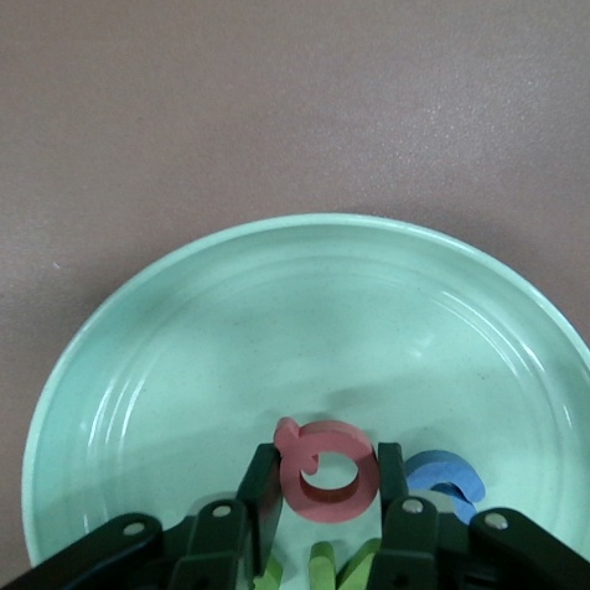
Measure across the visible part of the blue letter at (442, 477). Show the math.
True size ≈ 3.1 cm
Edges: (409, 458), (482, 500)
Size in pixels = √((482 - 409)² + (500 - 458)²) = 84 px
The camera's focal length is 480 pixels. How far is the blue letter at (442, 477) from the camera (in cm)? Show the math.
Depth = focal length · true size / size in pixels = 480 · 3.1 / 84 = 17.7 cm
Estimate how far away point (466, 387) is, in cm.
17.1
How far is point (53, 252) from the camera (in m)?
0.17
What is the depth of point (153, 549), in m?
0.11
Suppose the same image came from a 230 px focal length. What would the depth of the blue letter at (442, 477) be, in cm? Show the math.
Depth = focal length · true size / size in pixels = 230 · 3.1 / 84 = 8.5 cm
